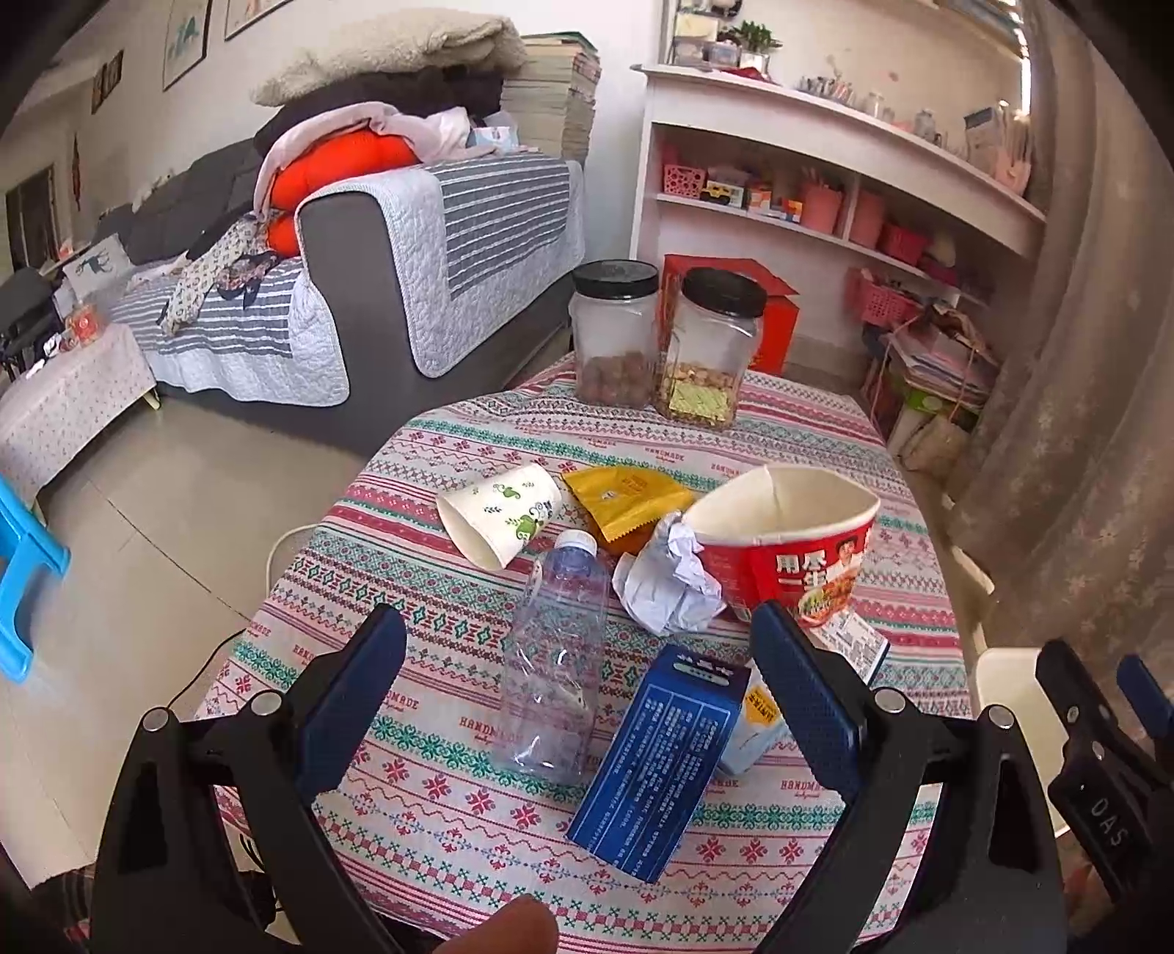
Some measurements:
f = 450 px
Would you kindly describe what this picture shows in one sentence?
A gripper is held over a table with a patterned cloth, on which lie a plastic bottle, a paper cup, boxes, crumpled paper, a yellow wrapper, a red noodle cup and two lidded jars, with a sofa and shelves behind.
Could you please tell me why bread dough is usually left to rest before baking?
It is left to rest so that the yeast can produce gas and make the dough rise.
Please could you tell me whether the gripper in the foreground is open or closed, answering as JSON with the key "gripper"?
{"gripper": "open"}
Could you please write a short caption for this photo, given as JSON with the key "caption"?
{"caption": "Household items and empty packaging on a patterned tablecloth in a living room"}
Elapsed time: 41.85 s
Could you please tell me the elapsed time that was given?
The elapsed time given is 41.85 seconds.
I'd like the real length of the paper cup at (500,514), please. Give it in centimetres.
About 10.1 cm.
